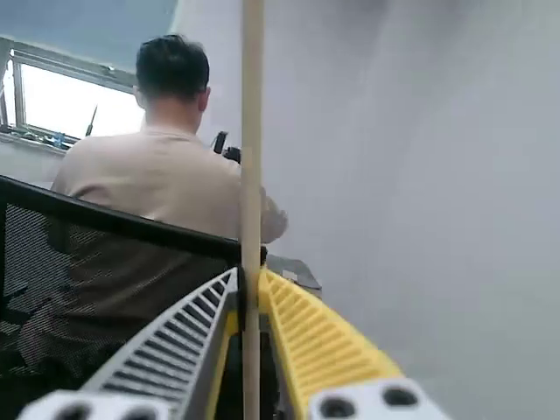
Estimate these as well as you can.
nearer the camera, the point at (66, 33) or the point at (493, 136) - The point at (493, 136)
